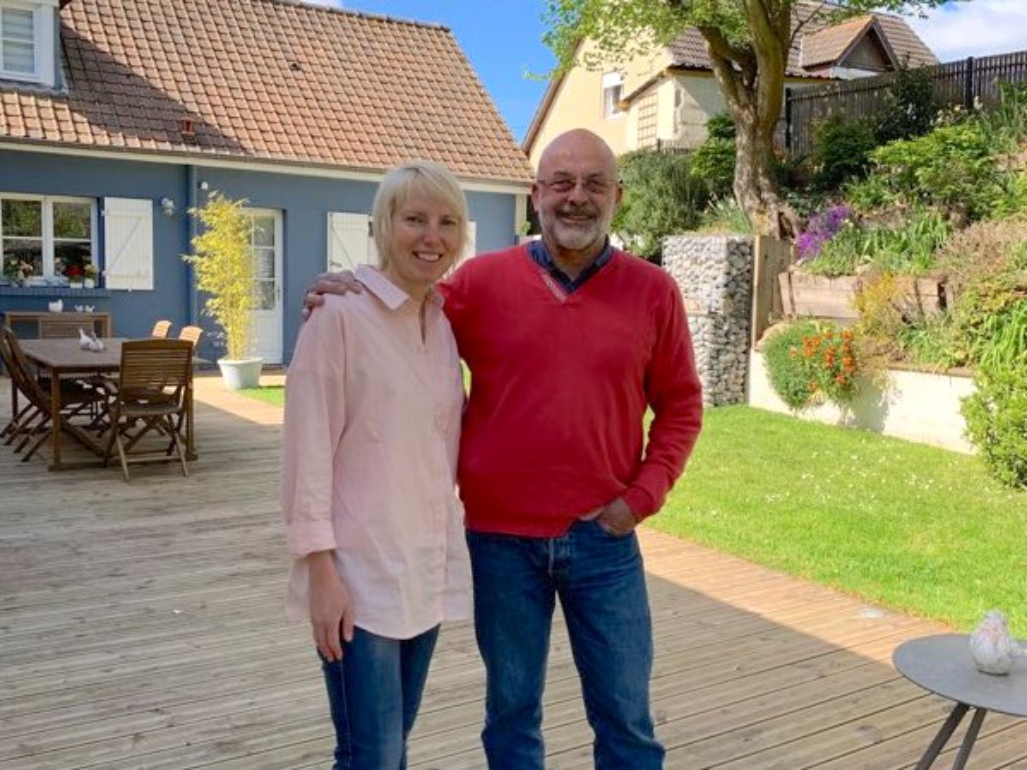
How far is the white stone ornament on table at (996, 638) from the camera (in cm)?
251.2
